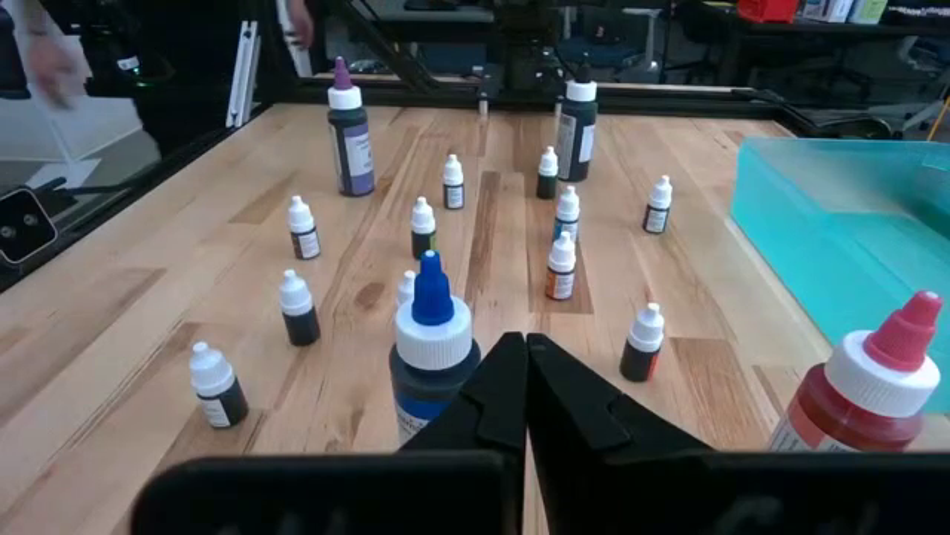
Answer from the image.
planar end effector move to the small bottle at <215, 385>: 14 centimeters left and 8 centimeters down
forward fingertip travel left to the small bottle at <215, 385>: 10 centimeters
